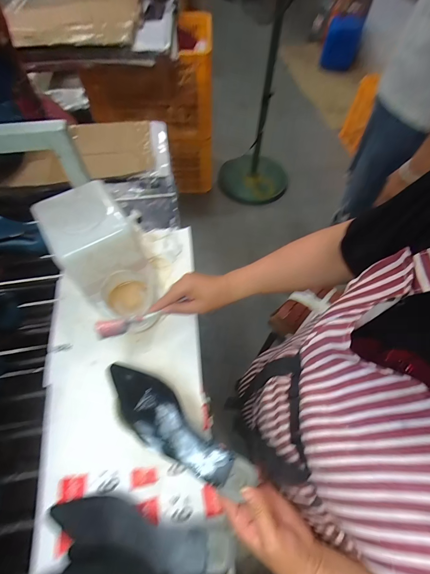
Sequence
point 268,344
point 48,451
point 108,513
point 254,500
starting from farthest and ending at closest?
point 268,344
point 48,451
point 108,513
point 254,500

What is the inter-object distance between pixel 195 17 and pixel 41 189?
4.313 ft

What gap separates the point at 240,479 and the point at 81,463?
0.263 m

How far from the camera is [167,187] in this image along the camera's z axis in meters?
0.731

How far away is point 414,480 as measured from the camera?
6.88 inches

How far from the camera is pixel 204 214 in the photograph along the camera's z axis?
1.870 metres

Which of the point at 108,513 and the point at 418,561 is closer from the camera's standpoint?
the point at 418,561

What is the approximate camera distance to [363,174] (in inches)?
34.21

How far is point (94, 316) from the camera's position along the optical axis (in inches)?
21.27

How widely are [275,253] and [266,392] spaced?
208 mm

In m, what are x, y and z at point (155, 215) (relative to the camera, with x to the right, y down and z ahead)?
(-0.158, -0.189, 0.717)

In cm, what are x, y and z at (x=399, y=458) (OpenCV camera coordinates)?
(12.8, 11.9, 18.8)

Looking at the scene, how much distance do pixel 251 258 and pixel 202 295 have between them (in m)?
1.408

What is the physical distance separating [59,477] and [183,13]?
202.6 centimetres

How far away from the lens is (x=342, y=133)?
2059 mm

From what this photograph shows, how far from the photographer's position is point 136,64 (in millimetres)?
1133

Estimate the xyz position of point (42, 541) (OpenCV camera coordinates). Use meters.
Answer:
(-0.240, 0.353, 0.376)

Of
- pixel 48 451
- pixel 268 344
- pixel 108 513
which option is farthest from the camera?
pixel 268 344

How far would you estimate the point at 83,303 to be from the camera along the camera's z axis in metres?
0.551

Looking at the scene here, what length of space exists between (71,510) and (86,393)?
161 mm

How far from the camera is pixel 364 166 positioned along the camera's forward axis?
0.869 meters

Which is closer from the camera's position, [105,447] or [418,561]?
[418,561]

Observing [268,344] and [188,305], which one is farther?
[268,344]
